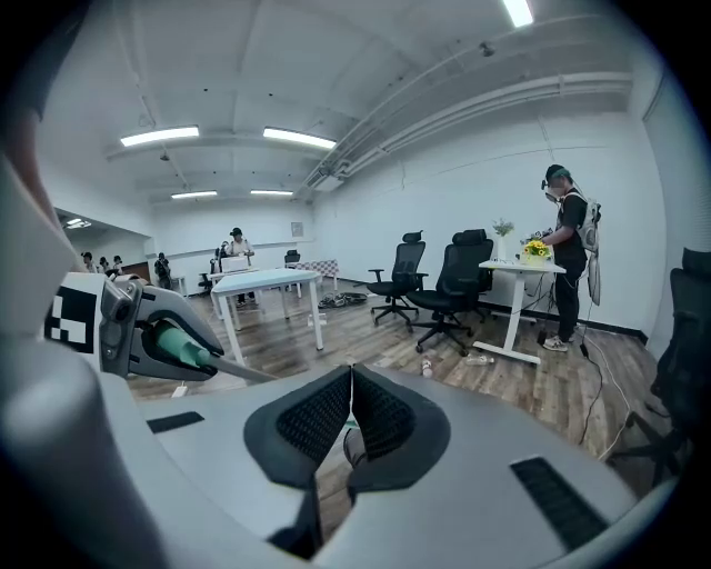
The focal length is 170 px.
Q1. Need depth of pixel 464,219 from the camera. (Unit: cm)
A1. Relative to the camera, pixel 464,219 sits at a depth of 217.3cm.

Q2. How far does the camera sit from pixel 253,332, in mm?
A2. The range from the camera to pixel 253,332 is 1942mm.

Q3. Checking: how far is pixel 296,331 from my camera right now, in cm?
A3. The distance between the lens and pixel 296,331 is 195.7cm.

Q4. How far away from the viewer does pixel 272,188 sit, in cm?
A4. The distance between the lens and pixel 272,188 is 462.2cm.

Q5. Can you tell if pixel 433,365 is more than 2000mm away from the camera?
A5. No

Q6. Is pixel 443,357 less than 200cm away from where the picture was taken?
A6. Yes

